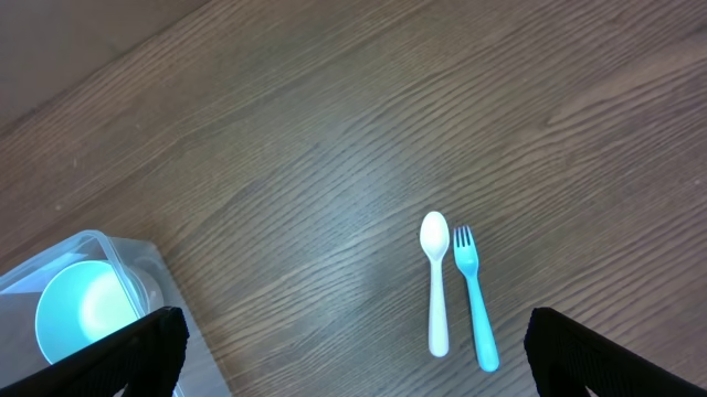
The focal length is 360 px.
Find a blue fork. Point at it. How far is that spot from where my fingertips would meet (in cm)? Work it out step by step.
Where the fingertips would meet: at (349, 328), depth ≈ 9.5 cm
Blue fork: at (465, 248), depth ≈ 40.4 cm
Ahead = object depth - fingertip depth = 40.4 - 9.5 = 30.9 cm
Right of the fingertips ≈ 13.0 cm
Down from the fingertips ≈ 2.3 cm
Total distance = √(ahead² + right² + down²) = √(30.9² + 13.0² + 2.3²) = 33.6 cm
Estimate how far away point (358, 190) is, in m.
0.43
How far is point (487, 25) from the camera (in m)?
0.44
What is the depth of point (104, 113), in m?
0.48
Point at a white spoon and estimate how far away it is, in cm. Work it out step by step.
Location: (433, 231)
Edges: (434, 212), (434, 355)
Size in pixels = 355 - 212 = 143 px
Physical size ≈ 15.8 cm
Depth = focal length × physical size / size in pixels = 360 × 15.8 / 143 = 39.8 cm
